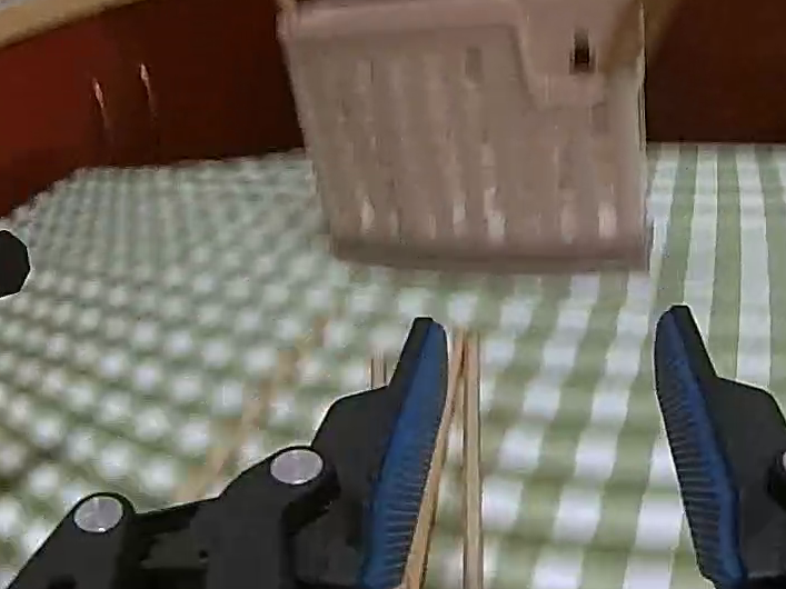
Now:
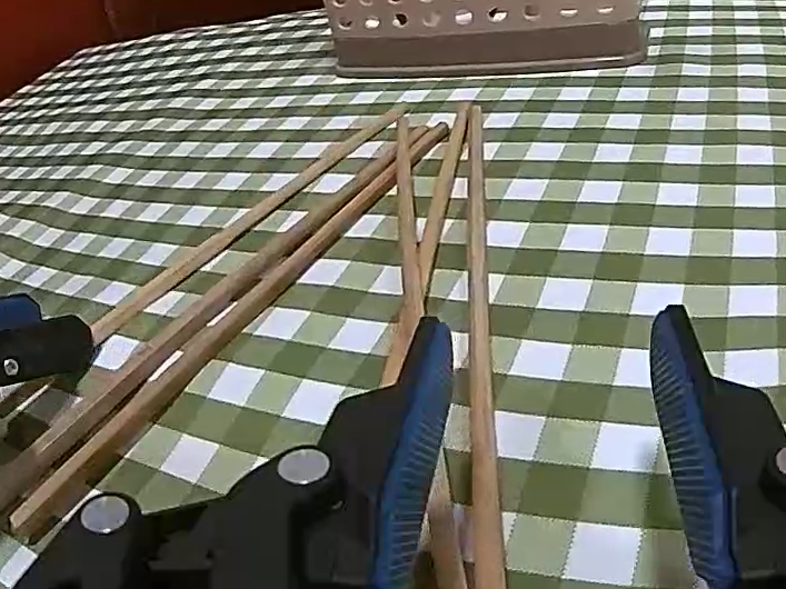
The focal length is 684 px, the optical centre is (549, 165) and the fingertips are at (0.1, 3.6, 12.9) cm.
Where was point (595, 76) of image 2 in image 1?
[596, 286]
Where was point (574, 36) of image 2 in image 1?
[574, 242]
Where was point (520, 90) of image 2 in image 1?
[519, 306]
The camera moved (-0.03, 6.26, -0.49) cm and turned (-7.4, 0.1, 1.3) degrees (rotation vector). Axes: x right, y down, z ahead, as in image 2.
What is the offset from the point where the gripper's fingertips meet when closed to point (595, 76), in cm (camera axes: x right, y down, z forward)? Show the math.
Same point in image 1: (596, 286)
Lens distortion: small
Corrected for the turn = (596, 286) rotated by (7.4, -0.1, -1.3) degrees = (596, 195)
Parallax in y = 195 − 76 = 119 px
Pixels from centre = 195 − 165 = 30 px
Depth = (focal length × move down − pixels from centre × move ahead) / parallax = (684 × 6.26 − 30 × (-0.49)) / 119 = (4281.84 − (-14.7)) / 119 = 4296.54 / 119 = 36.1 cm
Right of the camera = (x − centre x) × depth / focal length = (595 − 549) × 36.1 / 684 = 2.4 cm
Down from the camera = (y − centre y) × depth / focal length = (76 − 165) × 36.1 / 684 = -4.7 cm
From the fingertips = (right, down, depth) − fingertips = (2.4, -4.7, 36.1) − (0.1, 3.6, 12.9) = (2.3, -8.3, 23.2) cm
Between the fingers? no
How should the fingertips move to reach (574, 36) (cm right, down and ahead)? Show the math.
Same point in image 1: (574, 242)
Lens distortion: small
Corrected for the turn = (574, 242) rotated by (7.4, -0.1, -1.3) degrees = (573, 153)
Parallax in y = 153 − 36 = 117 px
Pixels from centre = 153 − 165 = -12 px
Depth = (focal length × move down − pixels from centre × move ahead) / parallax = (684 × 6.26 − (-12) × (-0.49)) / 117 = (4281.84 − 5.88) / 117 = 4275.96 / 117 = 36.5 cm
Right of the camera = (x − centre x) × depth / focal length = (574 − 549) × 36.5 / 684 = 1.3 cm
Down from the camera = (y − centre y) × depth / focal length = (36 − 165) × 36.5 / 684 = -6.9 cm
From the fingertips = (right, down, depth) − fingertips = (1.3, -6.9, 36.5) − (0.1, 3.6, 12.9) = (1.2, -10.5, 23.6) cm
Between the fingers? no
